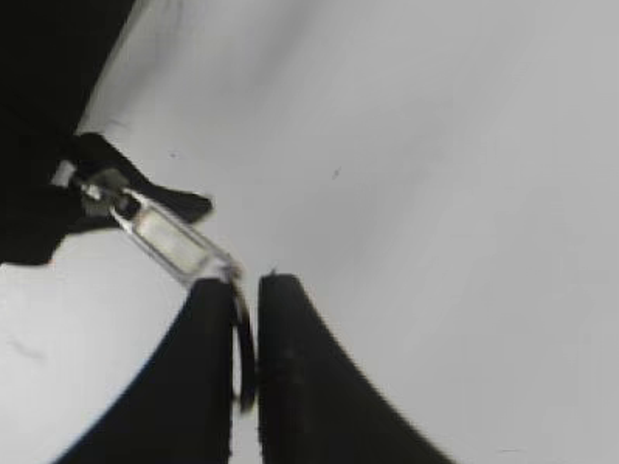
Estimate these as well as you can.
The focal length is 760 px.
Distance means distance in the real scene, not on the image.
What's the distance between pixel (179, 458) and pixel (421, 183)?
0.263 m
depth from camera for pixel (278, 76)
0.306 m
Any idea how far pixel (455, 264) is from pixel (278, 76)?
0.111 m
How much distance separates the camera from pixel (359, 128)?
0.316 m
